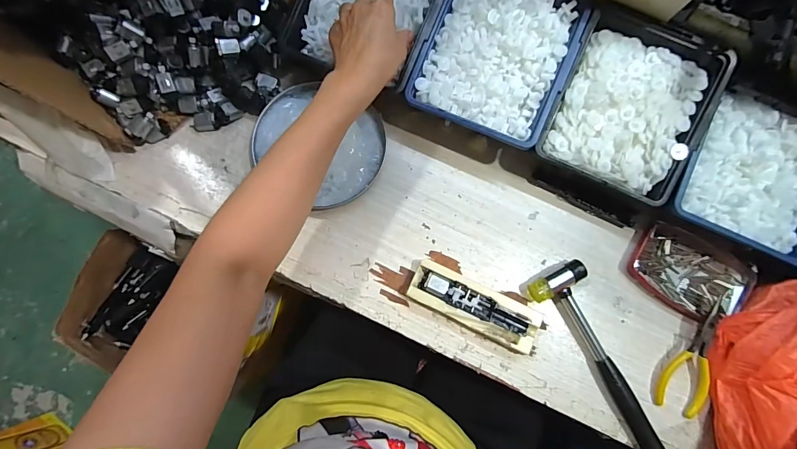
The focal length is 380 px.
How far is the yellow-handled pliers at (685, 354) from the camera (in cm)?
39.0
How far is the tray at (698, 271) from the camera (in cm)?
40.9
